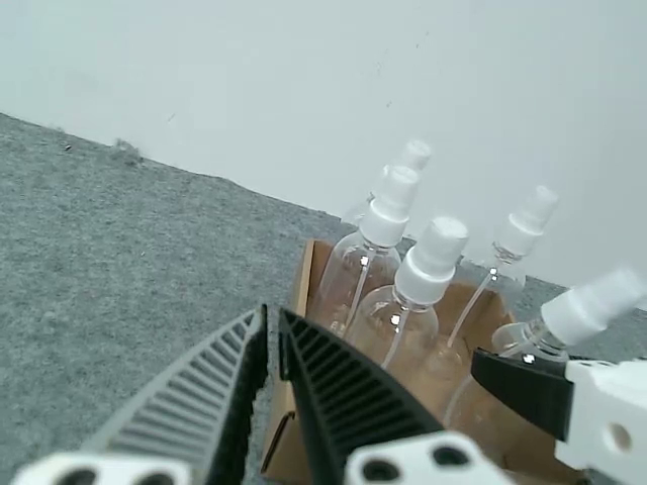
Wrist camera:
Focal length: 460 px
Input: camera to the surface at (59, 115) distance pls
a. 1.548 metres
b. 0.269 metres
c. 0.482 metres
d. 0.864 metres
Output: c. 0.482 metres
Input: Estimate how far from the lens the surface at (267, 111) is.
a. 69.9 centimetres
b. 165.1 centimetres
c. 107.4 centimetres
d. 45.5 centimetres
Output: d. 45.5 centimetres
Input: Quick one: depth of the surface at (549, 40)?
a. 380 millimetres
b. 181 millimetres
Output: a. 380 millimetres
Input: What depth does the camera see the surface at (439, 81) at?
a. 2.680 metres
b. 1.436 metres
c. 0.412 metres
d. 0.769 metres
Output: c. 0.412 metres
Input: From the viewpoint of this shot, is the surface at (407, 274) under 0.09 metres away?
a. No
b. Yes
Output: a. No
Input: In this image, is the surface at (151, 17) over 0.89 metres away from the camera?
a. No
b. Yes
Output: a. No
